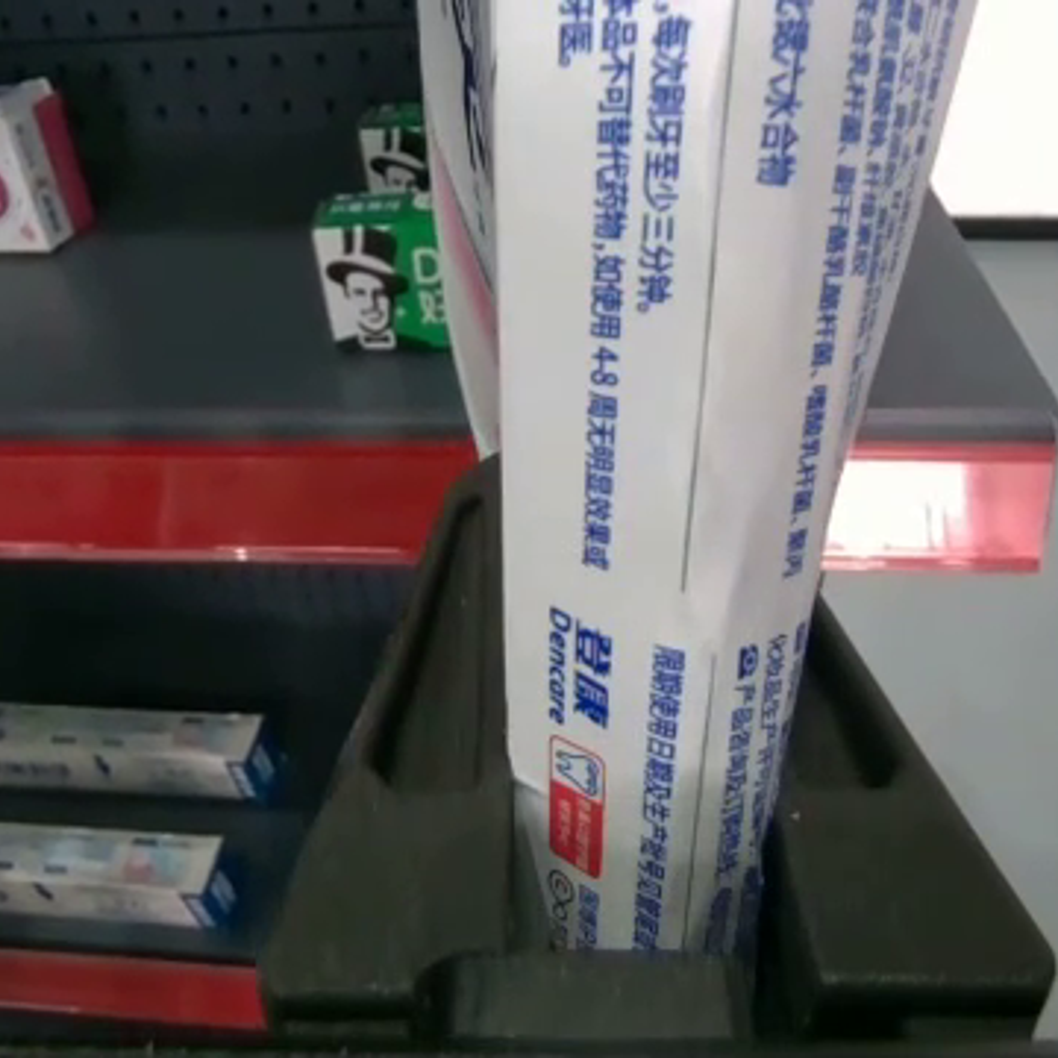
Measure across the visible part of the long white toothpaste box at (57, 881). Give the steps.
True span ≈ 5.8 cm
Edge pixels: (55, 915), (61, 827)
Span in pixels = sqrt((61 - 55)^2 + (915 - 827)^2) = 88 px
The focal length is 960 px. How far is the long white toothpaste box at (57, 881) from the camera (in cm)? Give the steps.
Depth = focal length * true span / span in pixels = 960 * 5.8 / 88 = 63.3 cm
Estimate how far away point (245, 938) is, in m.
0.63
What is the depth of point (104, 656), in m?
0.79
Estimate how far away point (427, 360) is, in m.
0.35
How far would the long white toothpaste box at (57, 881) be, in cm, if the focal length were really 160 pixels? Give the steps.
Depth = focal length * true span / span in pixels = 160 * 5.8 / 88 = 10.5 cm
